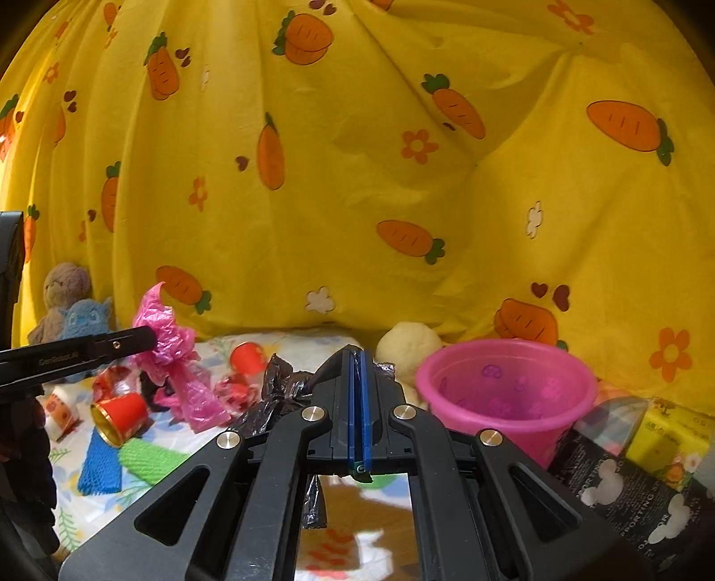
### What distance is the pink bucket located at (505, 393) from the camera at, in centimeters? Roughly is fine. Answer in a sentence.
From the viewpoint of this photo, the pink bucket located at (505, 393) is 40 cm away.

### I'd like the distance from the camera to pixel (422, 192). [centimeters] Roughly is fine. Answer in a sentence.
The distance from the camera to pixel (422, 192) is 60 cm.

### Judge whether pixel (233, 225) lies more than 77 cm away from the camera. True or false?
False.

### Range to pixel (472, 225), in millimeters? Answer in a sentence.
Pixel (472, 225) lies at roughly 610 mm from the camera.

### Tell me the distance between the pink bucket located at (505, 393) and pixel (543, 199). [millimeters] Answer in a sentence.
Measured in 3D, the distance from the pink bucket located at (505, 393) to pixel (543, 199) is 354 mm.

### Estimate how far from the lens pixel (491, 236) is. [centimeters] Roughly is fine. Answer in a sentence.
From where the picture was taken, pixel (491, 236) is about 56 cm away.

